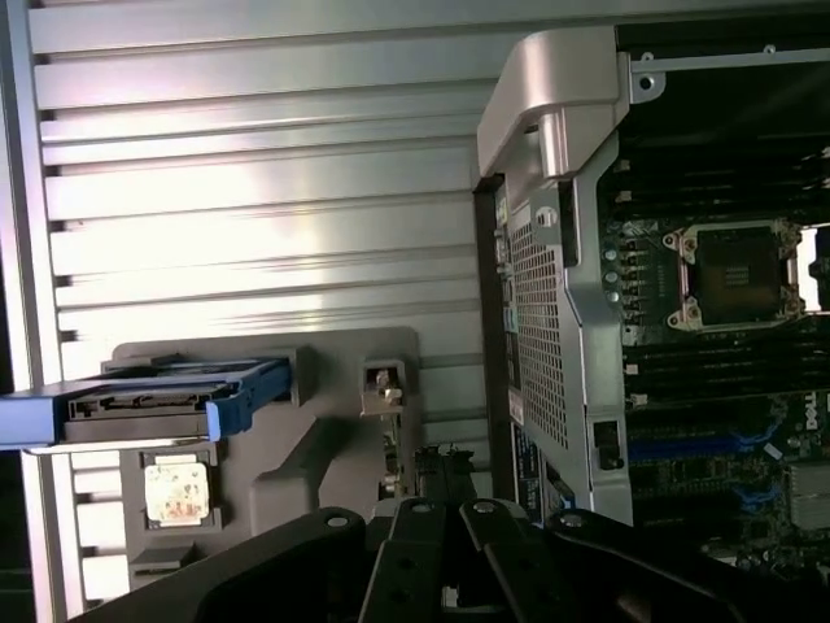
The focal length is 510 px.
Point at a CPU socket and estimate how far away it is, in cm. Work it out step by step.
Pixel: (735, 266)
Opposite edges: (679, 279), (797, 273)
Apparent size = sqrt((797 - 679)^2 + (279 - 273)^2) = 118 px
Actual size: about 8.2 cm
Depth = focal length * actual size / apparent size = 510 * 8.2 / 118 = 35.4 cm
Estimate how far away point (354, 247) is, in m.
0.370
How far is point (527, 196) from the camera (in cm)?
27.5
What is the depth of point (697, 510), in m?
0.359
